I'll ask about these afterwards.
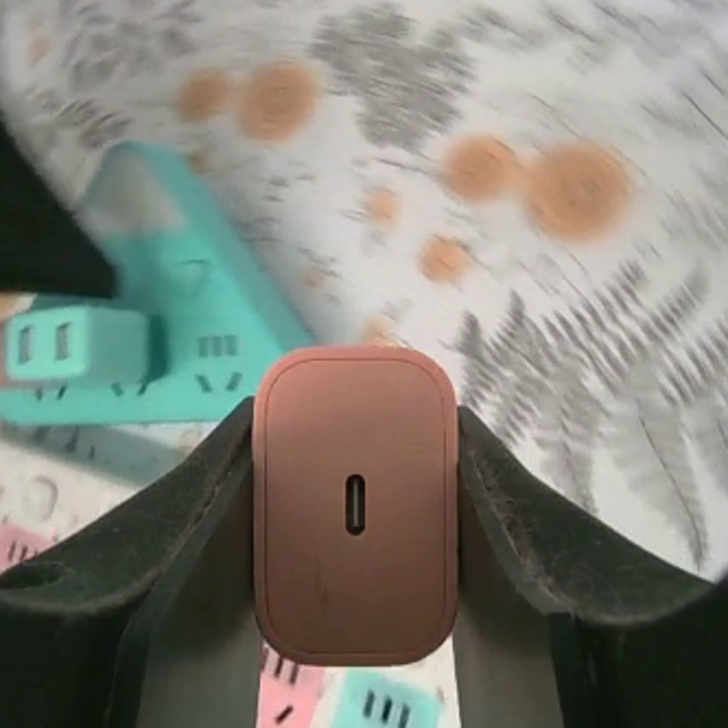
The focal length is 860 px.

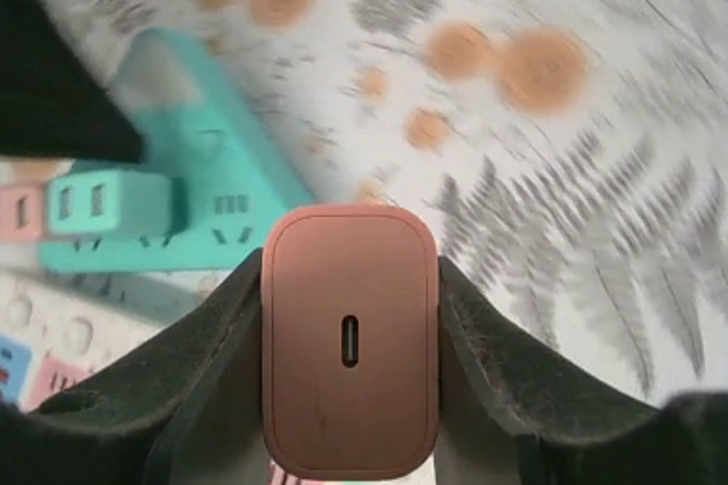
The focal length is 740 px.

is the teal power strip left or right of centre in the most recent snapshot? left
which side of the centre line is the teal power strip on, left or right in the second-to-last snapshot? left
